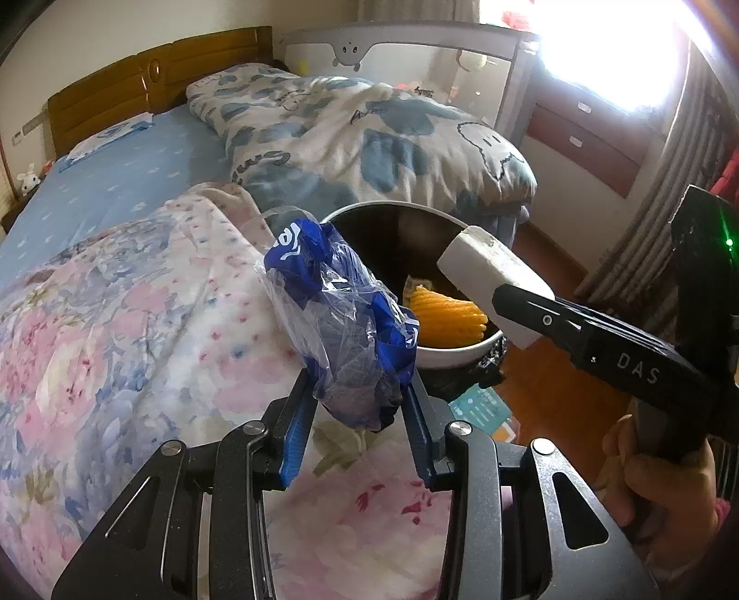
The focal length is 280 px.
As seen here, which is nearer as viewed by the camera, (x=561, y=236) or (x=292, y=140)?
(x=292, y=140)

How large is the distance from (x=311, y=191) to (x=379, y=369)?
11.92 inches

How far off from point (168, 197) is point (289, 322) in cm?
62.6

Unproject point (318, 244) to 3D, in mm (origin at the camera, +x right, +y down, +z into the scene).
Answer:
(-14, -23, 107)

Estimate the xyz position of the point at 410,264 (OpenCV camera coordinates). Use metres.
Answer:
(0.068, -0.049, 0.351)

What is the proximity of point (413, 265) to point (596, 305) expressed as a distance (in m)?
1.391

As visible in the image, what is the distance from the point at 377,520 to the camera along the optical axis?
0.428 ft

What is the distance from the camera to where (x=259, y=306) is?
0.750 ft

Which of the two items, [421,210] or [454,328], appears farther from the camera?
[421,210]

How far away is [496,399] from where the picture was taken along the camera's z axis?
1.362 ft

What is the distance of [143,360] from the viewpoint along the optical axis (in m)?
0.185

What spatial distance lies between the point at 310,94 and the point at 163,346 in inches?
38.89

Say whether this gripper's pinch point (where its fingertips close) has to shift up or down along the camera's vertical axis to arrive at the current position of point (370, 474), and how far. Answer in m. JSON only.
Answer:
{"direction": "down", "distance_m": 0.068}

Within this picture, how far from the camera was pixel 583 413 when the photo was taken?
79.3 cm

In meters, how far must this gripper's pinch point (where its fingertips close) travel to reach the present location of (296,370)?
0.076

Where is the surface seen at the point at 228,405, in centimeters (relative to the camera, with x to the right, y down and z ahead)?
(-8.7, 6.9, 17.2)

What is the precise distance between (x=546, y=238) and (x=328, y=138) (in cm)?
146.0

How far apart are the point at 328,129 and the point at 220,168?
34.0 centimetres

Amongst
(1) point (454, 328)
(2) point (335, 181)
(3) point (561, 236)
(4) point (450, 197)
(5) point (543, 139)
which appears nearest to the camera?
(1) point (454, 328)

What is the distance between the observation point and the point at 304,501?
136 mm

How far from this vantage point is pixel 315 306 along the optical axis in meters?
0.100

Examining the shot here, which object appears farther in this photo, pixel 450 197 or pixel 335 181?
pixel 450 197

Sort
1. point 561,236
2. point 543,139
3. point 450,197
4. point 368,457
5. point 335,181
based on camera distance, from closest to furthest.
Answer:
point 368,457 < point 335,181 < point 450,197 < point 543,139 < point 561,236

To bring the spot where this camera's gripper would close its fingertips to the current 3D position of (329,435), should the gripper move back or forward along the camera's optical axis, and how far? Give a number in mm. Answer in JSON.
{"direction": "forward", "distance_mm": 34}

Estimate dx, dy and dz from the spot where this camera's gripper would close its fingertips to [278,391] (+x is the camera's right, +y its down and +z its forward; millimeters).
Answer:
(-52, 25, 52)

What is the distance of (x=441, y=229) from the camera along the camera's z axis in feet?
1.051

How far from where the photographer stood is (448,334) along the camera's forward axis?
0.796 ft
